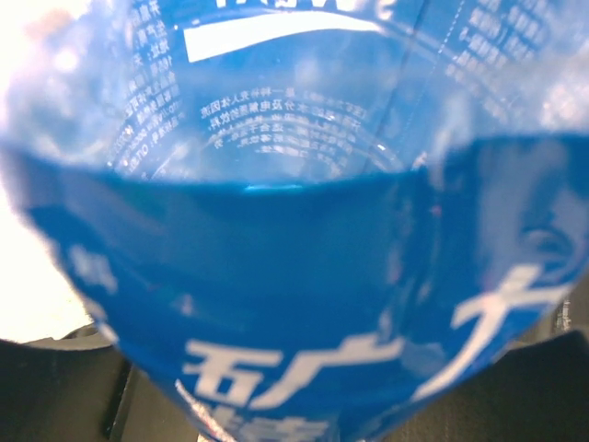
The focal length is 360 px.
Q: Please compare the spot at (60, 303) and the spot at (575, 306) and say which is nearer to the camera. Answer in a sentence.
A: Between the spot at (60, 303) and the spot at (575, 306), the lens is nearest to the spot at (60, 303).
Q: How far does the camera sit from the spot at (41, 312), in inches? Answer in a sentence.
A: The z-distance from the camera to the spot at (41, 312) is 9.9 inches.
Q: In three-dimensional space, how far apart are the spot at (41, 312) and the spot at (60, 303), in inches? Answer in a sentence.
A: Going straight from the spot at (41, 312) to the spot at (60, 303) covers 0.5 inches.
